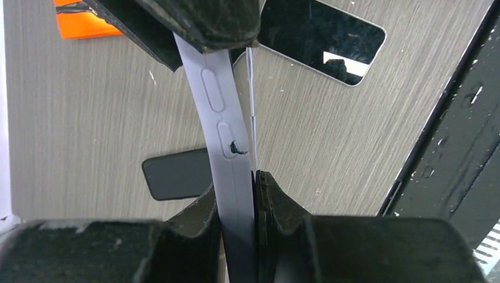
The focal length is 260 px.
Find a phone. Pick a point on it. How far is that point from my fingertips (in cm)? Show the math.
Where the fingertips would meet: pixel (244, 173), depth ≈ 14.9 cm
Phone: pixel (177, 173), depth ≈ 41.0 cm
Forward = object depth − fingertip depth = 41.0 − 14.9 = 26.1 cm
Right of the fingertips ≈ -11.3 cm
Down from the fingertips ≈ 3.2 cm
Distance = √(forward² + right² + down²) = √(26.1² + (-11.3)² + 3.2²) = 28.6 cm
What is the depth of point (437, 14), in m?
0.268
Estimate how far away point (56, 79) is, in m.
0.458
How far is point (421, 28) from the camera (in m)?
0.275
